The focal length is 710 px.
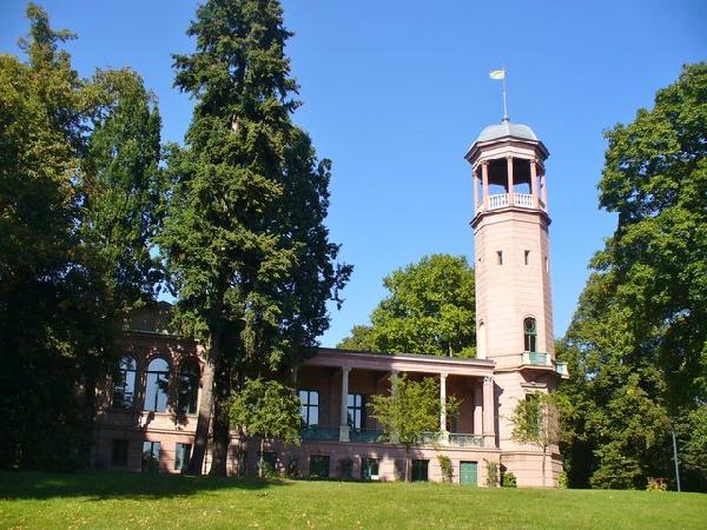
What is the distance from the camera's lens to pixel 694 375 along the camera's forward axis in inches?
1075

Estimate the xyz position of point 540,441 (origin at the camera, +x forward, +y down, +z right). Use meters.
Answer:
(33.69, 8.35, 8.85)

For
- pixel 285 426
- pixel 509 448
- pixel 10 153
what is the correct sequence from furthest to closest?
pixel 509 448, pixel 285 426, pixel 10 153

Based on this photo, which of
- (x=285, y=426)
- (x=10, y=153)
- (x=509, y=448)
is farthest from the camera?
(x=509, y=448)

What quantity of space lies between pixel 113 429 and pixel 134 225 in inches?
397

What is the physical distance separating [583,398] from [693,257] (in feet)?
71.2

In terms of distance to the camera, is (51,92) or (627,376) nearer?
(51,92)

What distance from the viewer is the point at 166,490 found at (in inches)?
756

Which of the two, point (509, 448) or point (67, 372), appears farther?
point (509, 448)

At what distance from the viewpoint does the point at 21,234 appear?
869 inches

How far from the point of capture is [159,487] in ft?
65.6

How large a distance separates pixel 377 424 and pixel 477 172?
16.5 meters

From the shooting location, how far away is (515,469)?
3741cm

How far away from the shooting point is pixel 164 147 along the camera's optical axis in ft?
107

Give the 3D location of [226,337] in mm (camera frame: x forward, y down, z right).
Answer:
(30047, 3063, -5355)

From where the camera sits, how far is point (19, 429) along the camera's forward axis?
24.3m

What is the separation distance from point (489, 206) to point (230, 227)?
62.1 feet

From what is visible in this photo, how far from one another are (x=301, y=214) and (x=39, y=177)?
39.4 feet

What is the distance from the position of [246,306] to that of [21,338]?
334 inches

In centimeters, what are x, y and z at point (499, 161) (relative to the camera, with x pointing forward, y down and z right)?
(4422, -641, 905)

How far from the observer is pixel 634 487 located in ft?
139

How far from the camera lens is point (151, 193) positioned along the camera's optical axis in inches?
1324

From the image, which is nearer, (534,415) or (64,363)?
(64,363)
